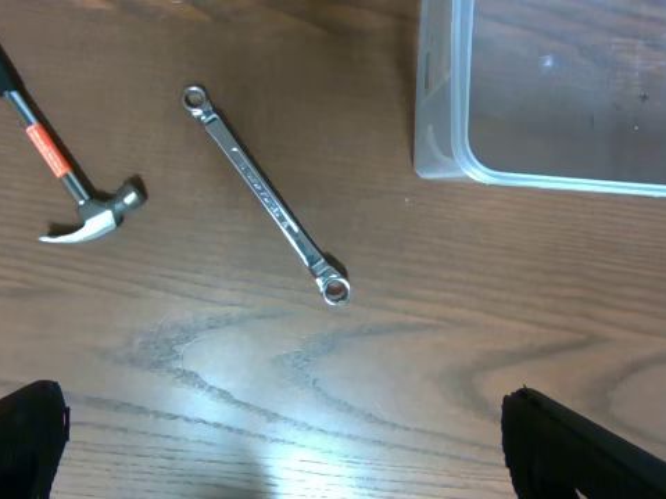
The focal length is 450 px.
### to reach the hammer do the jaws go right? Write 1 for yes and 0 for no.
0

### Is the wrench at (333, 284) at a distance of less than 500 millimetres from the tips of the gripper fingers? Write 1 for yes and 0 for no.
1

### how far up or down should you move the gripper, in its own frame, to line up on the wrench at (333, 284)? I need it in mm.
down: 77

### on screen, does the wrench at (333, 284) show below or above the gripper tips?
above

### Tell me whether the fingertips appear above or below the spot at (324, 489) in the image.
above

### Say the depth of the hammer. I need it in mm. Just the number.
276

